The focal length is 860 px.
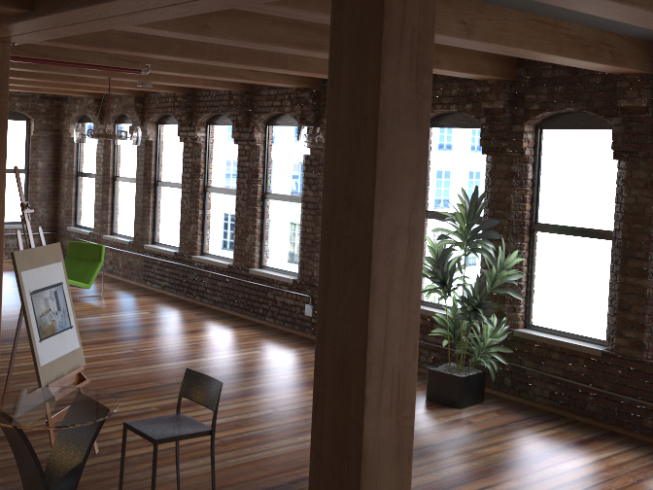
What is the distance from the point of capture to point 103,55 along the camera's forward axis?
8.62 meters

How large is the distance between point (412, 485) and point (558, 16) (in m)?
3.51

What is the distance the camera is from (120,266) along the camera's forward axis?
14.7 metres

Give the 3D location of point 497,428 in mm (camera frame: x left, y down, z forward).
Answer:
(-1488, 1594, 7714)

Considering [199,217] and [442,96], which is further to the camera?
[199,217]

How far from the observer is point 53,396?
15.8 ft

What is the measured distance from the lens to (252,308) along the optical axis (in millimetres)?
11855

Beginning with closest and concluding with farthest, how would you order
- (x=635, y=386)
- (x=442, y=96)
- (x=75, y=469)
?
(x=75, y=469)
(x=635, y=386)
(x=442, y=96)

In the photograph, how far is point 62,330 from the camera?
6302mm

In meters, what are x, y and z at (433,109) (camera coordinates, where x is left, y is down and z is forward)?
(-1.15, -1.45, 9.19)

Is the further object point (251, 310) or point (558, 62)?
point (251, 310)

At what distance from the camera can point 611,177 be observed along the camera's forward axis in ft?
26.0

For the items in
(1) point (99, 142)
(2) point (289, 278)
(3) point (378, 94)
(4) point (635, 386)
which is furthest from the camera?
(2) point (289, 278)

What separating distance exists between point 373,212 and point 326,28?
3895 millimetres

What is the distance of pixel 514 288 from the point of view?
8613 mm

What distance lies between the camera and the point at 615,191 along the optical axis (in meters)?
7.92

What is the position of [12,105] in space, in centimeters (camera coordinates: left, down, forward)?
(586, -259, 1574)

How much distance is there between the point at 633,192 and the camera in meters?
7.58

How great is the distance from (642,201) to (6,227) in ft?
40.0

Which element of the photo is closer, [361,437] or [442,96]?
[361,437]

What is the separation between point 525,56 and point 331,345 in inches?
151

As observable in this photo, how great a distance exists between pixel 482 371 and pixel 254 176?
472 centimetres

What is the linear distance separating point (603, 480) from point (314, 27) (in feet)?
13.3
